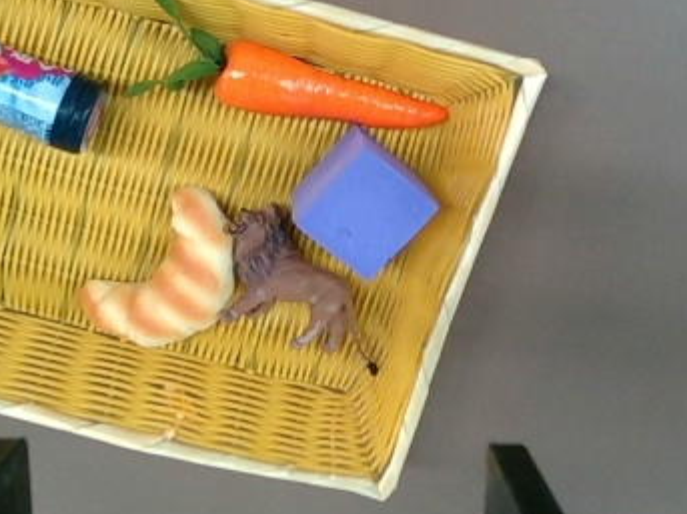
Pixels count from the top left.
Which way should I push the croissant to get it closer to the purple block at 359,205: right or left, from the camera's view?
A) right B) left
A) right
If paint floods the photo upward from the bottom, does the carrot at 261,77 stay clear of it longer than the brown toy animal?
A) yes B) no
A) yes
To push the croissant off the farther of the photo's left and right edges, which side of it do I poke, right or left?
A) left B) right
A) left
